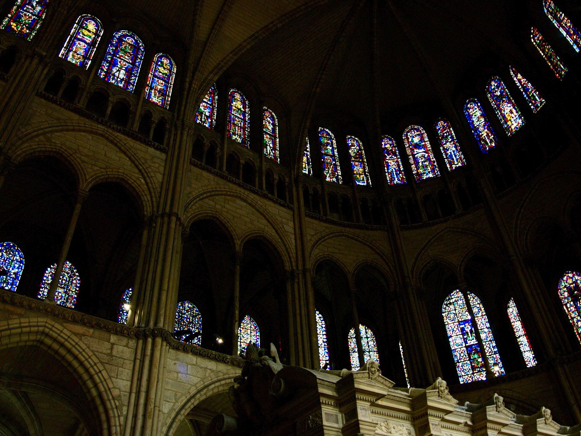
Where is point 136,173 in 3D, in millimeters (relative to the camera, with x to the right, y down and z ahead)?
(-4157, -1214, 13968)

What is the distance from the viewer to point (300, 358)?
13.9 m

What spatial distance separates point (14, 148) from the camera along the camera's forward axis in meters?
12.1

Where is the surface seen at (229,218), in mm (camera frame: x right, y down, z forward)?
(-1837, 5, 15574)

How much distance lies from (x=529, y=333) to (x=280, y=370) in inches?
478

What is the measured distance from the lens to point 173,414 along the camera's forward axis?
1087cm

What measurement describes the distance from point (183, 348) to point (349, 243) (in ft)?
26.2

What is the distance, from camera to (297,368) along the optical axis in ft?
17.9

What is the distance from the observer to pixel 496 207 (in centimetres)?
1721

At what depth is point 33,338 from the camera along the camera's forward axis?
10028 mm

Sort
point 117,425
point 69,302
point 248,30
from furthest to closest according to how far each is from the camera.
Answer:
1. point 248,30
2. point 69,302
3. point 117,425

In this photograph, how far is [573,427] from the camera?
7.89 metres

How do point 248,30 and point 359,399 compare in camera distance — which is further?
point 248,30

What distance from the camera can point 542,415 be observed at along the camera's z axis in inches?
289

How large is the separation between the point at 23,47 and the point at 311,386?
12.7m

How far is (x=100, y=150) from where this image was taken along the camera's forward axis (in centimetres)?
1370

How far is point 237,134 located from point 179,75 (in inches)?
110

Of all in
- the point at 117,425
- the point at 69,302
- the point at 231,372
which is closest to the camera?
the point at 117,425

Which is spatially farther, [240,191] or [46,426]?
[240,191]

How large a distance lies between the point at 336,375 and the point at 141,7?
15.9 metres

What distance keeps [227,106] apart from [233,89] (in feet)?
5.14

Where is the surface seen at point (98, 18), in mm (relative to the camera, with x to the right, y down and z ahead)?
(-6355, -6617, 17156)

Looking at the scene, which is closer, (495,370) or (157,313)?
(157,313)
